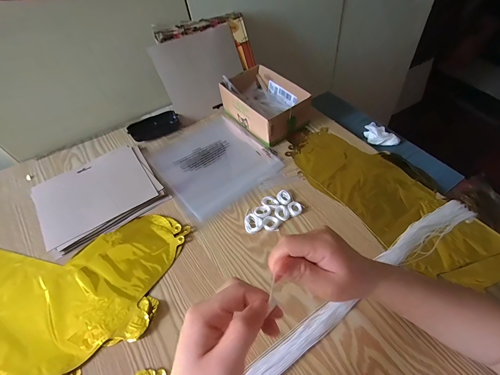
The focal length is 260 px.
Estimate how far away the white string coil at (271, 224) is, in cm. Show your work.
Opposite edges: (262, 222), (282, 222)
Real span: about 3.4 cm
Span in pixels = 282 - 262 = 20 px
Distance from the camera = focal length * real span / span in pixels = 260 * 3.4 / 20 = 44.2 cm
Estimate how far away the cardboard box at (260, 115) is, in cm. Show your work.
Opposite edges: (234, 75), (299, 128)
Real span: about 19.2 cm
Span in pixels = sqrt((299 - 234)^2 + (128 - 75)^2) = 84 px
Distance from the camera = focal length * real span / span in pixels = 260 * 19.2 / 84 = 59.4 cm
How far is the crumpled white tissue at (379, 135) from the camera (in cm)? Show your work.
Opposite edges: (364, 127), (400, 142)
Real span: about 8.6 cm
Span in pixels = sqrt((400 - 364)^2 + (142 - 127)^2) = 39 px
Distance from the camera = focal length * real span / span in pixels = 260 * 8.6 / 39 = 57.3 cm
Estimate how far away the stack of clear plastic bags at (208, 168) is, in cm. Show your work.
Opposite edges: (173, 193), (254, 137)
Real span: about 20.8 cm
Span in pixels = sqrt((254 - 173)^2 + (193 - 137)^2) = 98 px
Distance from the camera = focal length * real span / span in pixels = 260 * 20.8 / 98 = 55.2 cm
